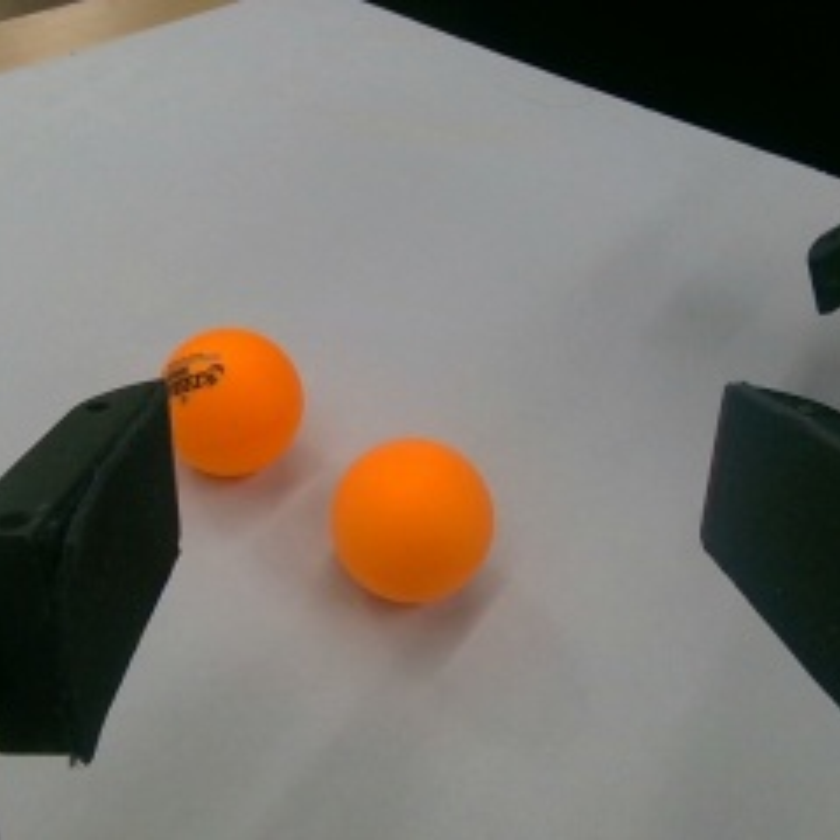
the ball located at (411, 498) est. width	4 cm
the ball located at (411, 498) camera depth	17 cm
